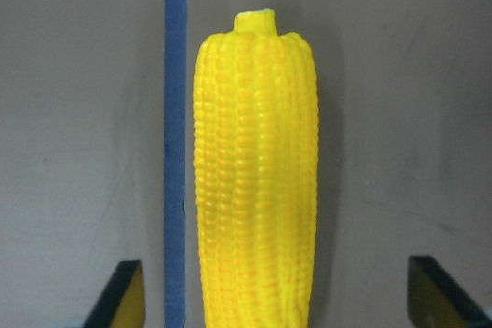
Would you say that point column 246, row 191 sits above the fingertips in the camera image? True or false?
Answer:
true
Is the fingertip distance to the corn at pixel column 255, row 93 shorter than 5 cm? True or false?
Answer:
false
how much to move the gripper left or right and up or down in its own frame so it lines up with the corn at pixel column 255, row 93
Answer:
0.6 cm to the left, then 6.4 cm up
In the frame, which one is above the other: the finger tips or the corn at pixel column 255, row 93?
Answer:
the corn at pixel column 255, row 93
